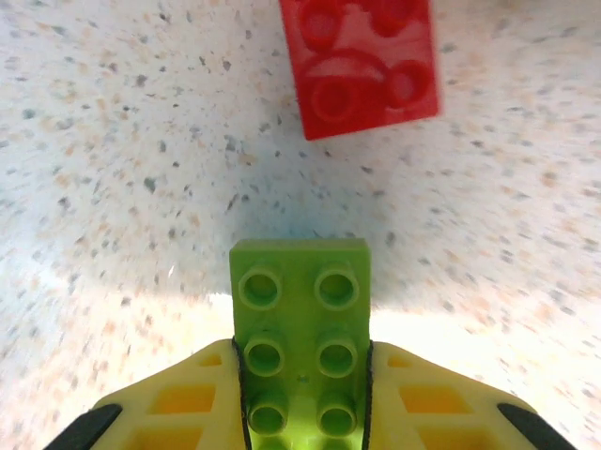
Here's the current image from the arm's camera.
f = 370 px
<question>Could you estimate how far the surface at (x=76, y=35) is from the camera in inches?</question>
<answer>3.9 inches</answer>
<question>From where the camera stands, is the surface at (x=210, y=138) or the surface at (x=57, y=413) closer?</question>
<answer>the surface at (x=210, y=138)</answer>
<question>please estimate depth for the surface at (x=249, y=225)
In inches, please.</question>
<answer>4.3 inches</answer>
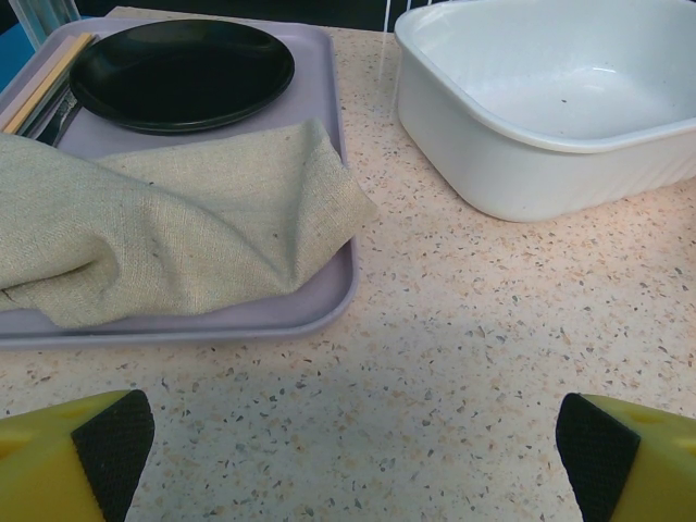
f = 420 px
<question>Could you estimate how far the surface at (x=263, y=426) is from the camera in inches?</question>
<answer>6.5 inches</answer>
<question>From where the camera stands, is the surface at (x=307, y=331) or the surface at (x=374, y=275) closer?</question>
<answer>the surface at (x=307, y=331)</answer>
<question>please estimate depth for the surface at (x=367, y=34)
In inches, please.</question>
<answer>15.6 inches</answer>
